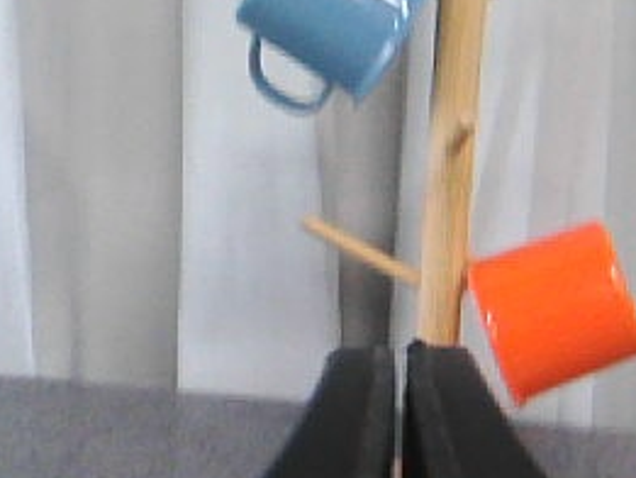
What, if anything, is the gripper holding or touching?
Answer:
Nothing that can be clearly seen.
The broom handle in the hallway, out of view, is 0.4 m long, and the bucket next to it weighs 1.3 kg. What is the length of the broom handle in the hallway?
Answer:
0.4 m
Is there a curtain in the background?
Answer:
Yes, pale curtains hang across the background.
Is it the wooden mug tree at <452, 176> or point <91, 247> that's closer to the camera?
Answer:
The nearer one is the wooden mug tree at <452, 176>.
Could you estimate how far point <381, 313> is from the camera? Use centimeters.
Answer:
That's 75.3 cm.
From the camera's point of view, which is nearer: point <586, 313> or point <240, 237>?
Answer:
Closer: point <586, 313>
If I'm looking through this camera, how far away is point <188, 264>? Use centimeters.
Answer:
Estimated at 74.9 cm.
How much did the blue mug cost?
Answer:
I can't tell the blue mug's price from the photo.
